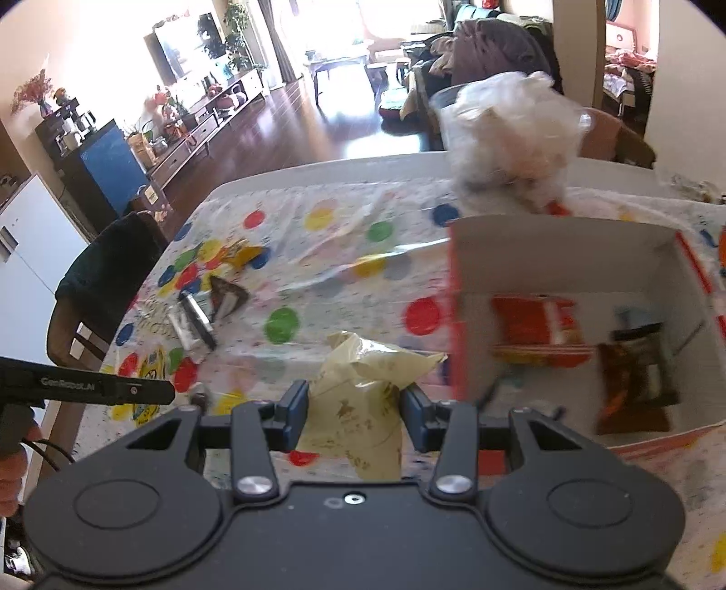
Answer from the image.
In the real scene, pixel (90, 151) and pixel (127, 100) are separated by 0.96 metres, point to point.
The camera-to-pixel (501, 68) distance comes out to 1.27 metres.
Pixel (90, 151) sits 1.47 metres from the camera.
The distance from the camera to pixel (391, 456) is 0.12 metres.
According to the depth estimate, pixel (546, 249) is 0.30 metres from the camera.
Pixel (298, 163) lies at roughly 2.31 metres from the camera.
